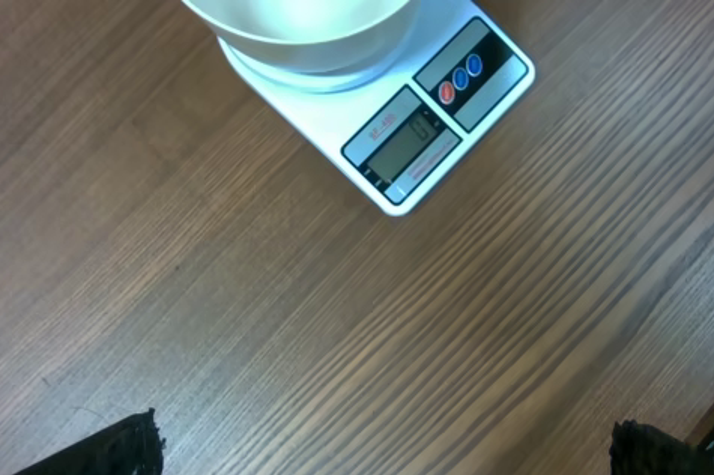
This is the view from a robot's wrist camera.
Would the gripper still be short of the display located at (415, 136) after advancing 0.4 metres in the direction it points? no
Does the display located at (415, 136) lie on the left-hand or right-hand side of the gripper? Right, as far as I can tell.
